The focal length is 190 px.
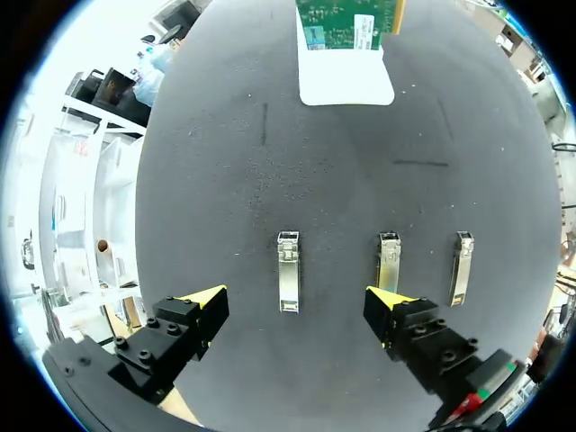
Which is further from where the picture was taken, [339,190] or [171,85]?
[171,85]

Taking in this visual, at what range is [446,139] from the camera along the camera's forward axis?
0.113 metres

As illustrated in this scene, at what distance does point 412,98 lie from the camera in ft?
0.388

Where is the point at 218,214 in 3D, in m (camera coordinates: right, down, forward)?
(-0.065, -0.005, 0.151)

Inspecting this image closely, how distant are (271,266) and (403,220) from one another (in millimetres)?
104

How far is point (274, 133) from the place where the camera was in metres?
0.142

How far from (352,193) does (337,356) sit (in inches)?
5.31

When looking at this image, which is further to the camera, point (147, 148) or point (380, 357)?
point (147, 148)

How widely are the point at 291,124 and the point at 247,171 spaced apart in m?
0.053

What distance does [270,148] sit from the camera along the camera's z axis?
0.469 feet

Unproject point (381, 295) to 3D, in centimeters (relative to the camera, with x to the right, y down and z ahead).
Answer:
(4.3, 3.8, 8.3)

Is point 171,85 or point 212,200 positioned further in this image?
point 171,85

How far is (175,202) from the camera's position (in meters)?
0.162

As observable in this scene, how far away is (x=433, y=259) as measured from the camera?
0.377 ft

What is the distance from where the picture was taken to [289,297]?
13.1 cm

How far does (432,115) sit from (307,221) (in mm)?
147

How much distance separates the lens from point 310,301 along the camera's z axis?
134 millimetres

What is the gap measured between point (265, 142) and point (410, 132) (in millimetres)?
119

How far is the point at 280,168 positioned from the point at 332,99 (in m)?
0.073

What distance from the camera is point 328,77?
0.129m

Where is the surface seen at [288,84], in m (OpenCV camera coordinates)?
(-0.007, -0.125, 0.141)
